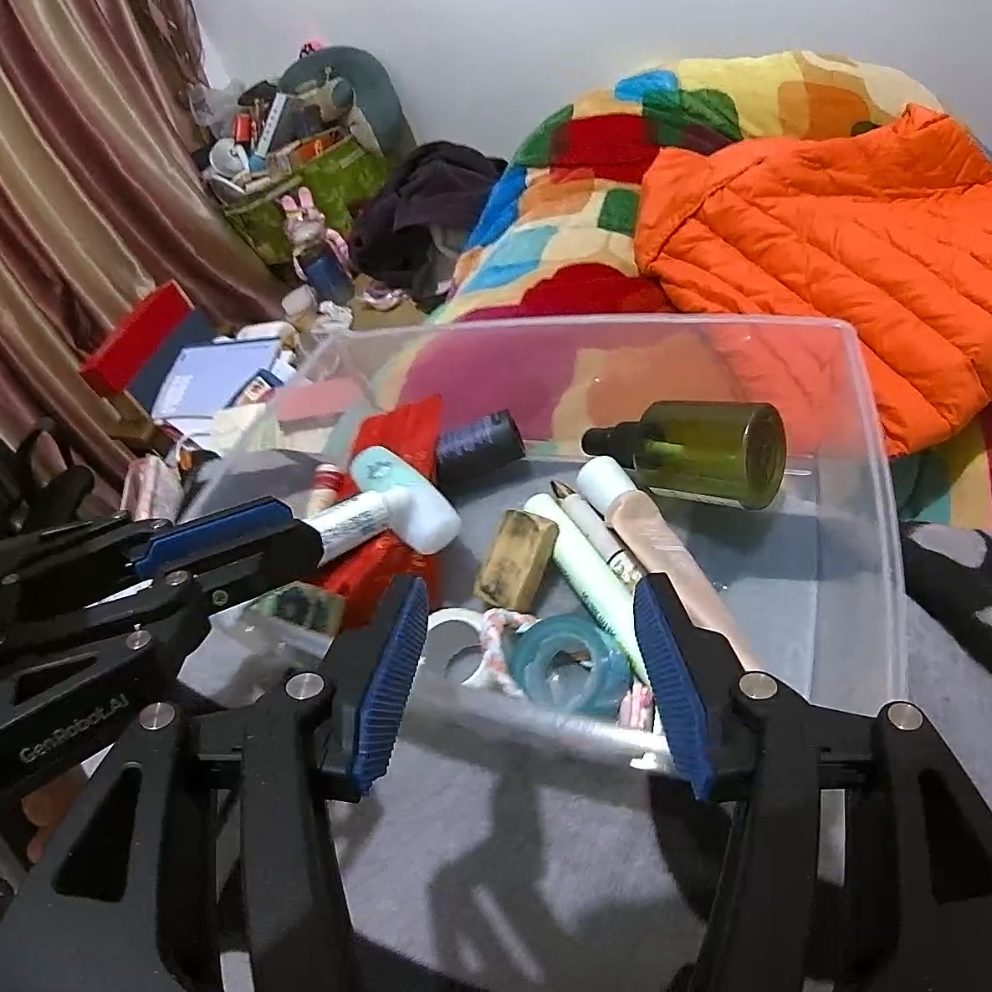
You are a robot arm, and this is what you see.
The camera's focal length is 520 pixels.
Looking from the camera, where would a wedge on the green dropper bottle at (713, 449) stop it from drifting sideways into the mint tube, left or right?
left
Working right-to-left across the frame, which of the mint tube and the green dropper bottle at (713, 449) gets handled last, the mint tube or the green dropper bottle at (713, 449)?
the mint tube
